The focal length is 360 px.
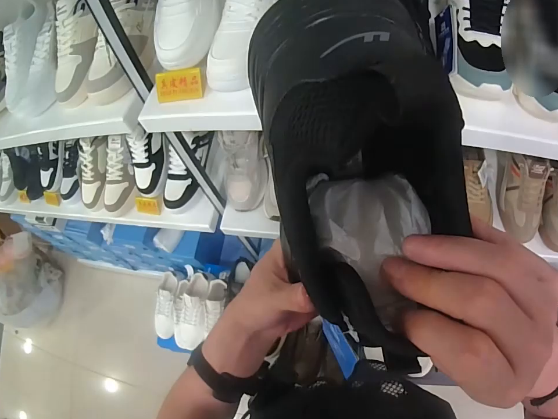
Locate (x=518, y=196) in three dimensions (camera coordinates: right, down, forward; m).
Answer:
(0.511, -0.038, 0.643)

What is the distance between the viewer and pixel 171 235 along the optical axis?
1.146 m

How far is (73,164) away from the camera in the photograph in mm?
964

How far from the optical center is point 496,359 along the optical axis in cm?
11.2

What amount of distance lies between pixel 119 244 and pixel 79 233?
0.185 metres

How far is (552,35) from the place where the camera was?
342 millimetres

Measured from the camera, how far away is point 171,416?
325 millimetres

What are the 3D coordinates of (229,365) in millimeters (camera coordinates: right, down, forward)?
(-53, 147, 318)

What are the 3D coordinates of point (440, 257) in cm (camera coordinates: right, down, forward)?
(6.7, 2.0, 13.7)

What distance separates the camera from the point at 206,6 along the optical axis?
42.9 centimetres

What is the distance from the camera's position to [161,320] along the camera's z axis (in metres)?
1.229

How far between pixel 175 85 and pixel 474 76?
39.1 cm

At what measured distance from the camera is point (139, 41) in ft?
1.714

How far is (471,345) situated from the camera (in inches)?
4.44
